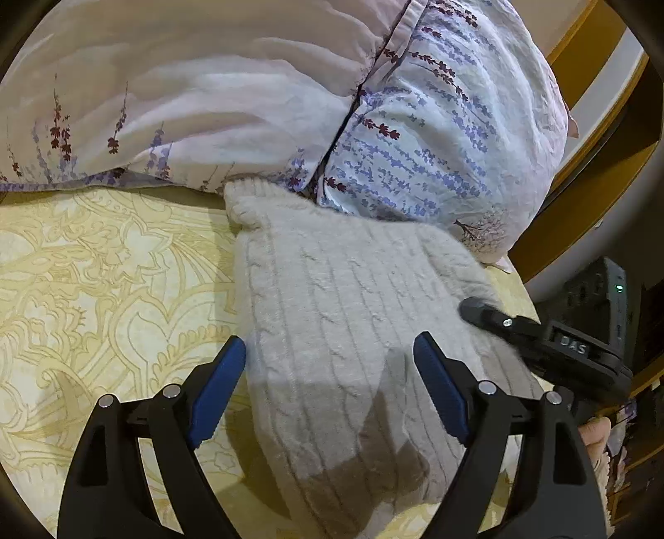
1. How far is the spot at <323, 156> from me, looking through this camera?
221 millimeters
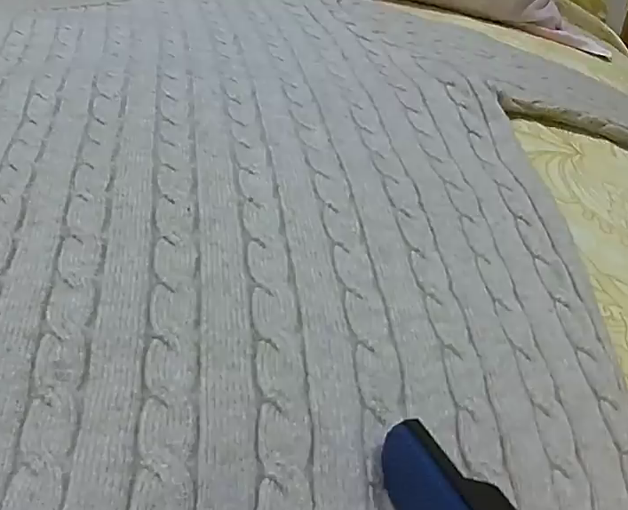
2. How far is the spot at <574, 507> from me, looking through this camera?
121 millimeters
